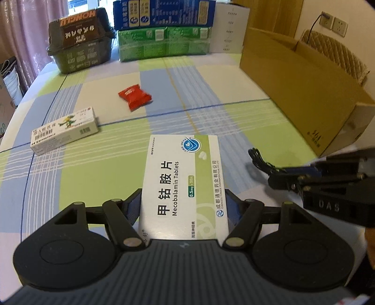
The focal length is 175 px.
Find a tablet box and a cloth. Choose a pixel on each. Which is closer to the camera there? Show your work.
Tablet box: pixel (184, 185), depth ≈ 14.2 cm
Cloth: pixel (105, 173), depth ≈ 21.5 cm
Comparison: 14.2 < 21.5
Answer: tablet box
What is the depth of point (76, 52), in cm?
35.1
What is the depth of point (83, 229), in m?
0.060
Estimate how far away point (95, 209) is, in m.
0.087
